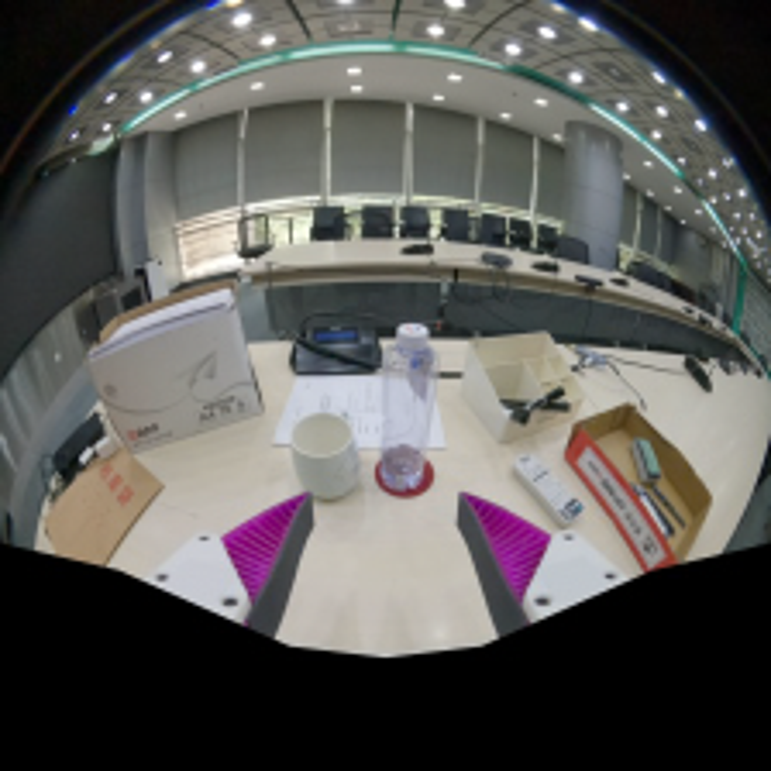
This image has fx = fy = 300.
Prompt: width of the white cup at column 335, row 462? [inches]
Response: 3

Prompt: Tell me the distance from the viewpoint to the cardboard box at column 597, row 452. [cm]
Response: 39

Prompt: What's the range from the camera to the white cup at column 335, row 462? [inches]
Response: 14

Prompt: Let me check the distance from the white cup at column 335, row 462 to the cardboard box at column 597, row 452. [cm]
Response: 41

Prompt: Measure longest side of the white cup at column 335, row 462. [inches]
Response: 4

